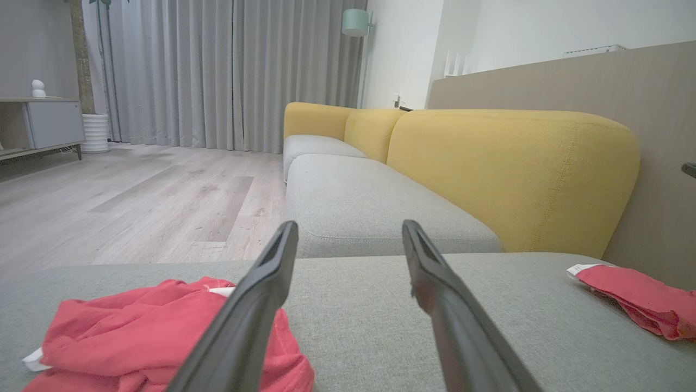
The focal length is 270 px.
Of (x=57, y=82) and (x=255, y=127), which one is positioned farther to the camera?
(x=255, y=127)

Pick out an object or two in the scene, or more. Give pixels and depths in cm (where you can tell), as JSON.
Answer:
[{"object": "wood-toned wall panel", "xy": [652, 136]}, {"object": "yellow backrest", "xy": [511, 174], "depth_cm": 76.2}, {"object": "low cabinet", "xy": [49, 122]}, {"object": "mint lamp", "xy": [354, 21], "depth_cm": 270.3}]

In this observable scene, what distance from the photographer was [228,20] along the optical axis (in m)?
2.87

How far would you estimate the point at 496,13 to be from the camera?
5.094 feet

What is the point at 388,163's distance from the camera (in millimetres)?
1645

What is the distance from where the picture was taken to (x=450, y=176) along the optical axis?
3.387ft

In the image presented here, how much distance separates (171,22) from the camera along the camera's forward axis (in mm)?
2749

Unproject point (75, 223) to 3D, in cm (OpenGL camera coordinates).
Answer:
(-123.1, -6.7, -114.6)

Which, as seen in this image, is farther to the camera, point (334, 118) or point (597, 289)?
point (334, 118)

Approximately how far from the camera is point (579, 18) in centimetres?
109.3

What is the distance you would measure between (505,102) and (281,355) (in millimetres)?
1379

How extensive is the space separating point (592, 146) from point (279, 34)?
3358 millimetres

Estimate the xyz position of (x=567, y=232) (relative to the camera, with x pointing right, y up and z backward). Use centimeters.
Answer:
(57.9, -6.2, -68.4)

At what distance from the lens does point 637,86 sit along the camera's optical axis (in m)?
0.72

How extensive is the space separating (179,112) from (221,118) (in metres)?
0.46

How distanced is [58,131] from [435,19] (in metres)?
2.79

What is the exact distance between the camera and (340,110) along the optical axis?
2667 millimetres

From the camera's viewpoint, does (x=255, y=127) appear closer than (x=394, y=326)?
No
